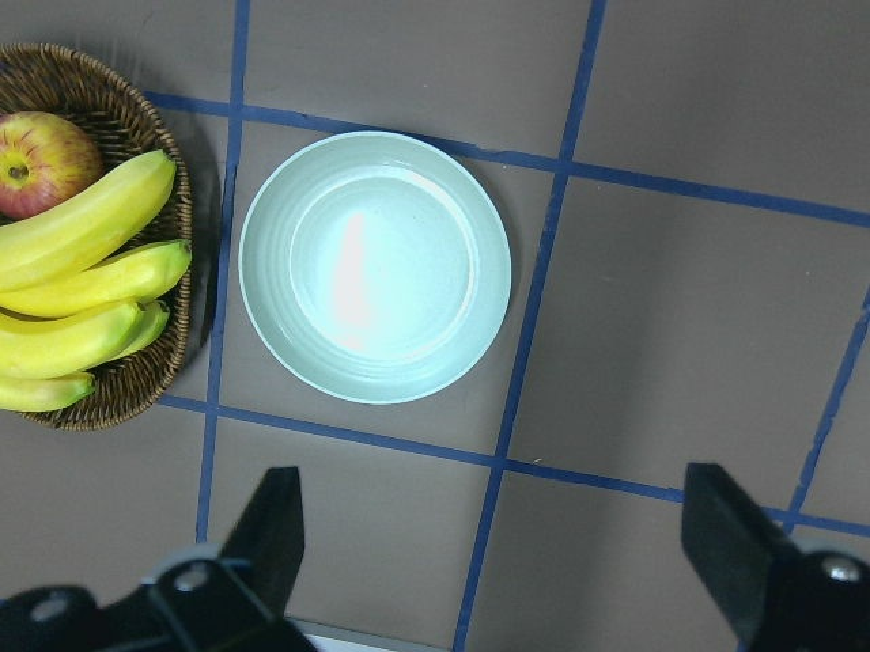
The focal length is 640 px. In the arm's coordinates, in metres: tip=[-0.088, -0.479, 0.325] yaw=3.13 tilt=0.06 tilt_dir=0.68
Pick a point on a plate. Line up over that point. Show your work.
Plate: pixel (375, 254)
Spot straight below the gripper: (492, 272)
Gap right in the picture ~ -0.086 m
Gap up in the picture ~ 0.012 m
Picture right, in the arm's axes = (cos(yaw), sin(yaw)) = (cos(3.13), sin(3.13)) = (-1.000, 0.012)
Picture up, in the arm's axes = (-sin(yaw), cos(yaw)) = (-0.012, -1.000)
Move = gap right * picture right + gap up * picture up = -0.086 * (-1.000, 0.012) + 0.012 * (-0.012, -1.000) = (0.086, -0.013) m
Goal = tip + move = (-0.088, -0.479) + (0.086, -0.013) = (-0.002, -0.492) m
Length of the move = sqrt(0.086**2 + (-0.013)**2) = 0.087 m
Lined up to begin with (within 0.02 m)? 0.087 >= 0.02, so no
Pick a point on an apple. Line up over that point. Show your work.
Apple: pixel (49, 159)
Spot straight below the gripper: (492, 272)
Gap right in the picture ~ -0.283 m
Gap up in the picture ~ 0.084 m
Picture right, in the arm's axes = (cos(yaw), sin(yaw)) = (cos(3.13), sin(3.13)) = (-1.000, 0.012)
Picture up, in the arm's axes = (-sin(yaw), cos(yaw)) = (-0.012, -1.000)
Move = gap right * picture right + gap up * picture up = -0.283 * (-1.000, 0.012) + 0.084 * (-0.012, -1.000) = (0.282, -0.087) m
Goal = tip + move = (-0.088, -0.479) + (0.282, -0.087) = (0.194, -0.566) m
Length of the move = sqrt(0.282**2 + (-0.087)**2) = 0.295 m
Lined up to begin with (within 0.02 m)? 0.295 >= 0.02, so no
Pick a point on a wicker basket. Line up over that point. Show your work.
Wicker basket: pixel (59, 80)
Spot straight below the gripper: (492, 272)
Gap right in the picture ~ -0.300 m
Gap up in the picture ~ 0.138 m
Picture right, in the arm's axes = (cos(yaw), sin(yaw)) = (cos(3.13), sin(3.13)) = (-1.000, 0.012)
Picture up, in the arm's axes = (-sin(yaw), cos(yaw)) = (-0.012, -1.000)
Move = gap right * picture right + gap up * picture up = -0.300 * (-1.000, 0.012) + 0.138 * (-0.012, -1.000) = (0.298, -0.142) m
Goal = tip + move = (-0.088, -0.479) + (0.298, -0.142) = (0.210, -0.621) m
Length of the move = sqrt(0.298**2 + (-0.142)**2) = 0.330 m
Lined up to begin with (within 0.02 m)? 0.330 >= 0.02, so no
